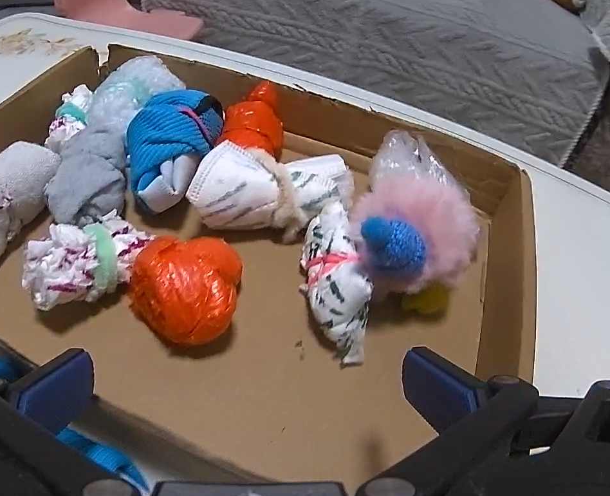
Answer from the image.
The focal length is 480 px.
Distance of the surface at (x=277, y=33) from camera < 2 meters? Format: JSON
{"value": true}
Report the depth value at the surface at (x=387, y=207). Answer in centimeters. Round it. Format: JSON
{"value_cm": 22}
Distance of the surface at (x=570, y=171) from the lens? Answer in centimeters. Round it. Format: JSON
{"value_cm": 105}
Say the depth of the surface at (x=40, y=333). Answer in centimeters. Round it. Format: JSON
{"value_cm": 20}
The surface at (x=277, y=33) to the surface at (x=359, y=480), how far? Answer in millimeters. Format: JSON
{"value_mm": 1046}
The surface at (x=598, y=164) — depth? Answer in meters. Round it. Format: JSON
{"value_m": 1.01}
